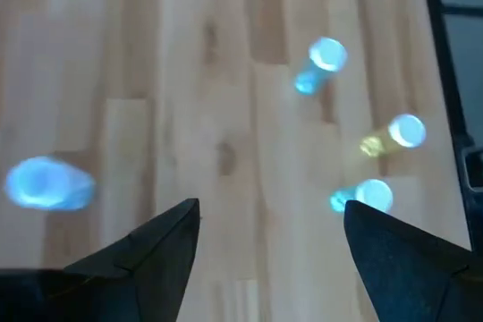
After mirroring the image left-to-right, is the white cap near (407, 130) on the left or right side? Left.
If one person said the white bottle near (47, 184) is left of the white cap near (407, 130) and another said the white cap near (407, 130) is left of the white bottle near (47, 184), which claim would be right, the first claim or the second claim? The first claim.
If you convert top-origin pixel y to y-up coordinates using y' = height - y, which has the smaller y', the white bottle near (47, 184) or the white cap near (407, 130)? The white bottle.
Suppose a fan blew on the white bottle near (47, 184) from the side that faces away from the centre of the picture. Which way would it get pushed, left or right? Right.
